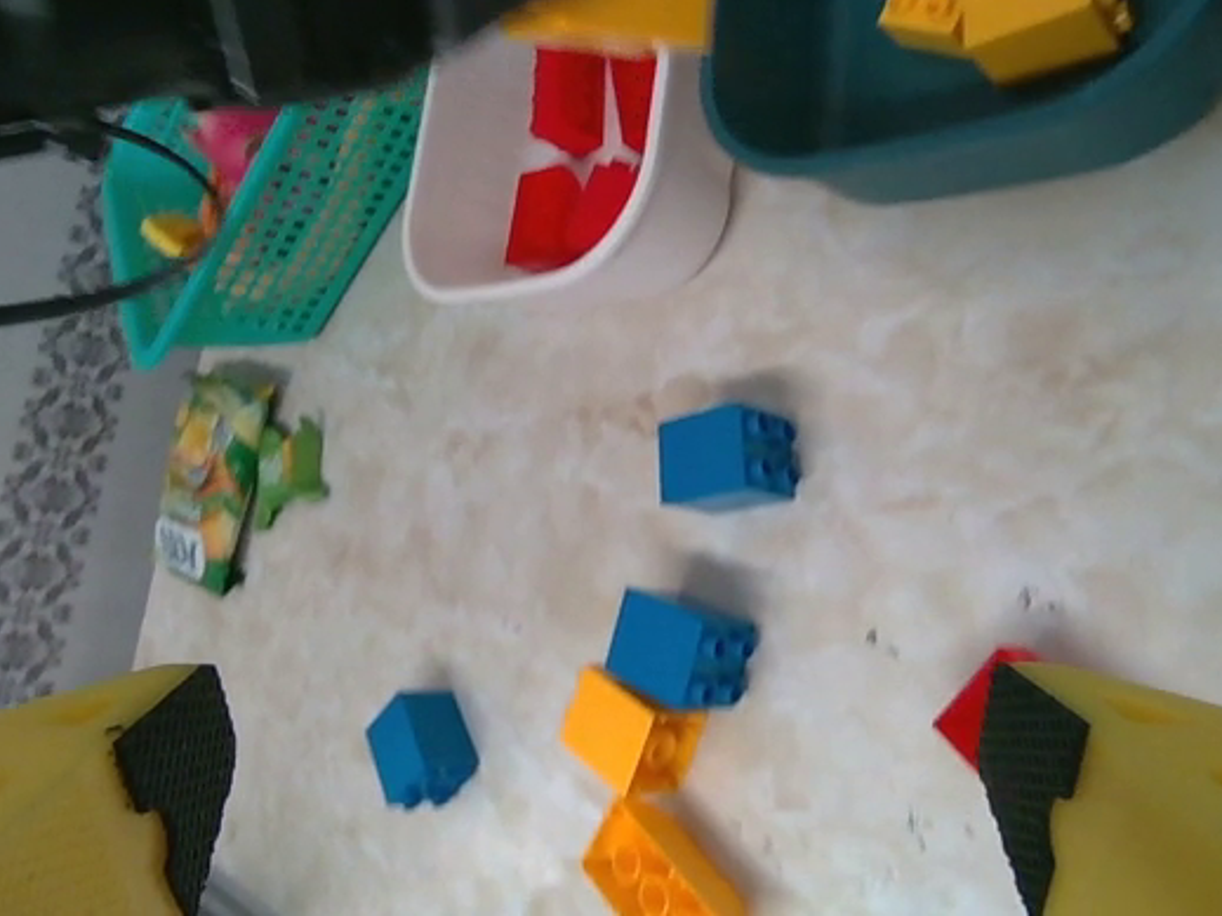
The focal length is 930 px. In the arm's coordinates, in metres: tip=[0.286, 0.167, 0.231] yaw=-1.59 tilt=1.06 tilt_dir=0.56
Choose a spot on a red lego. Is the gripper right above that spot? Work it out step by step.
Red lego: pixel (961, 721)
Going straight down, the gripper lands at: (1192, 711)
Gap right in the image ≈ -0.053 m
Gap up in the image ≈ -0.002 m
Image right, in the arm's axes = (cos(yaw), sin(yaw)) = (cos(-1.59), sin(-1.59)) = (-0.019, -1.000)
Image up, in the arm's axes = (-sin(yaw), cos(yaw)) = (1.000, -0.019)
Move = gap right × image right + gap up × image up = -0.053 × (-0.019, -1.000) + (-0.002) × (1.000, -0.019) = (-0.001, 0.053) m
Target = tip + move = (0.286, 0.167) + (-0.001, 0.053) = (0.285, 0.220) m
Length of the move = √((-0.001)² + 0.053²) = 0.053 m
Lined up (within 0.02 m)? 0.053 ≥ 0.02, so no
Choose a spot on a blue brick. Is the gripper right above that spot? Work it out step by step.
Blue brick: pixel (726, 455)
Going straight down, the gripper lands at: (1192, 711)
Gap right in the image ≈ -0.121 m
Gap up in the image ≈ 0.086 m
Image right, in the arm's axes = (cos(yaw), sin(yaw)) = (cos(-1.59), sin(-1.59)) = (-0.019, -1.000)
Image up, in the arm's axes = (-sin(yaw), cos(yaw)) = (1.000, -0.019)
Move = gap right × image right + gap up × image up = -0.121 × (-0.019, -1.000) + 0.086 × (1.000, -0.019) = (0.088, 0.119) m
Target = tip + move = (0.286, 0.167) + (0.088, 0.119) = (0.374, 0.286) m
Length of the move = √(0.088² + 0.119²) = 0.148 m
Lined up (within 0.02 m)? 0.148 ≥ 0.02, so no
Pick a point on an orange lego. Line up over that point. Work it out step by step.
Orange lego: pixel (632, 740)
Going straight down, the gripper lands at: (1192, 711)
Gap right in the image ≈ -0.169 m
Gap up in the image ≈ -0.008 m
Image right, in the arm's axes = (cos(yaw), sin(yaw)) = (cos(-1.59), sin(-1.59)) = (-0.019, -1.000)
Image up, in the arm's axes = (-sin(yaw), cos(yaw)) = (1.000, -0.019)
Move = gap right × image right + gap up × image up = -0.169 × (-0.019, -1.000) + (-0.008) × (1.000, -0.019) = (-0.005, 0.169) m
Target = tip + move = (0.286, 0.167) + (-0.005, 0.169) = (0.281, 0.336) m
Length of the move = √((-0.005)² + 0.169²) = 0.169 m
Lined up already (within 0.02 m)? 0.169 ≥ 0.02, so no
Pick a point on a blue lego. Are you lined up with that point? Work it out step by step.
Blue lego: pixel (417, 738)
Going straight down, the gripper lands at: (1192, 711)
Gap right in the image ≈ -0.298 m
Gap up in the image ≈ -0.009 m
Image right, in the arm's axes = (cos(yaw), sin(yaw)) = (cos(-1.59), sin(-1.59)) = (-0.019, -1.000)
Image up, in the arm's axes = (-sin(yaw), cos(yaw)) = (1.000, -0.019)
Move = gap right × image right + gap up × image up = -0.298 × (-0.019, -1.000) + (-0.009) × (1.000, -0.019) = (-0.003, 0.298) m
Target = tip + move = (0.286, 0.167) + (-0.003, 0.298) = (0.283, 0.465) m
Length of the move = √((-0.003)² + 0.298²) = 0.298 m
Lined up (within 0.02 m)? 0.298 ≥ 0.02, so no
